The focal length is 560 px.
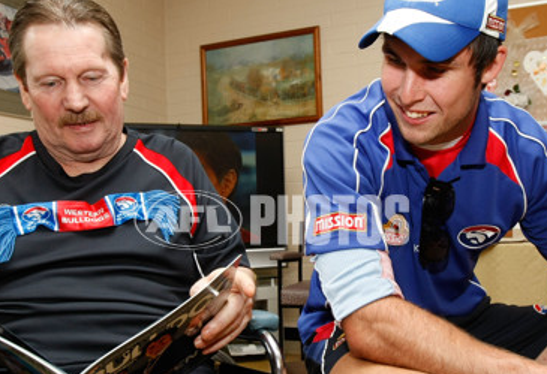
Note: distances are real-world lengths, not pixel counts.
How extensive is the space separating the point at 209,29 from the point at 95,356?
3.83 metres

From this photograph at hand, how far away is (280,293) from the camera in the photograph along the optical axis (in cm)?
315

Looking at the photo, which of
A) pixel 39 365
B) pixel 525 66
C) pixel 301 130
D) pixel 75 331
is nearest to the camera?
pixel 39 365

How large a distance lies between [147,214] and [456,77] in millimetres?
678

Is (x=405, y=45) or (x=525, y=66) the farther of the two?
(x=525, y=66)

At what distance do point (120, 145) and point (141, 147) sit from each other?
1.8 inches

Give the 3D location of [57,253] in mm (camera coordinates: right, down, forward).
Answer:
(-415, 129, 1079)

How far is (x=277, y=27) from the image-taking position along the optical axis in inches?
168

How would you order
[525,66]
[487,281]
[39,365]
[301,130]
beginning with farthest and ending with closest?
[301,130] → [525,66] → [487,281] → [39,365]

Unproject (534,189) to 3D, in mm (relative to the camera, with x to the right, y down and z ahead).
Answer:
(563, 6, 1220)

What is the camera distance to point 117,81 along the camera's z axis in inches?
48.0

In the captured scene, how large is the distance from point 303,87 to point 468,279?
3.07 meters

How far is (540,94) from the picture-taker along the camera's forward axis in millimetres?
3513

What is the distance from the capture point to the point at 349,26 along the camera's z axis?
4058 millimetres

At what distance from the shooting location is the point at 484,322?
126 centimetres

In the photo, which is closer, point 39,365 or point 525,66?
point 39,365

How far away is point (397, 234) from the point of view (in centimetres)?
117

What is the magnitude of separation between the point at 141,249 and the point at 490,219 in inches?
28.8

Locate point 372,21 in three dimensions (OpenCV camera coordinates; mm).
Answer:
(681, -1136, 3964)

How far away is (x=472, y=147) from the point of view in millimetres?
1198

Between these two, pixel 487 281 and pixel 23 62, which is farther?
pixel 487 281

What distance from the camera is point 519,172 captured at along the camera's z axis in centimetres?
121

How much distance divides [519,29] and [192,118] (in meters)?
2.43
